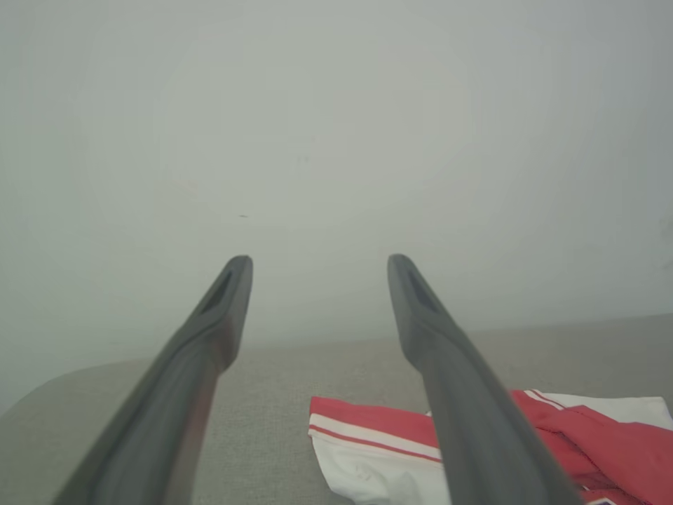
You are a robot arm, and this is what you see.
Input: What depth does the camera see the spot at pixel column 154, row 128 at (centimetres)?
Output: Around 51.3 centimetres.
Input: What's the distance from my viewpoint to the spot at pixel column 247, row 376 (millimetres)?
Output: Close to 431 millimetres.
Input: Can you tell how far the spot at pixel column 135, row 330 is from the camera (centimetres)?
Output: 61.3 centimetres from the camera.
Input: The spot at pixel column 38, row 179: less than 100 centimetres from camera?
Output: Yes
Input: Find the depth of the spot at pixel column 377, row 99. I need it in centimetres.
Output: The spot at pixel column 377, row 99 sits about 53.5 centimetres away.
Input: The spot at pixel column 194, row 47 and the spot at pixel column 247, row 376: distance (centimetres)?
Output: 46.9 centimetres or so.
